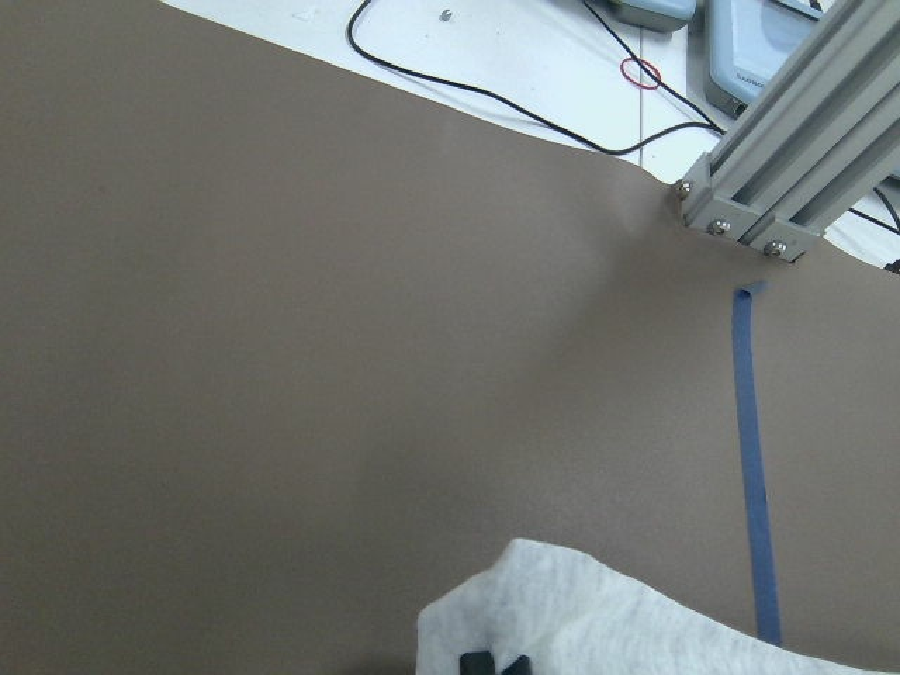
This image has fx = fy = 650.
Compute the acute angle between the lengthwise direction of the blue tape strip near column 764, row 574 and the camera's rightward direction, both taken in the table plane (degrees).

77

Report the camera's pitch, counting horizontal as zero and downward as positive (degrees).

54

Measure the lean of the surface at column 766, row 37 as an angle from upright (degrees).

89

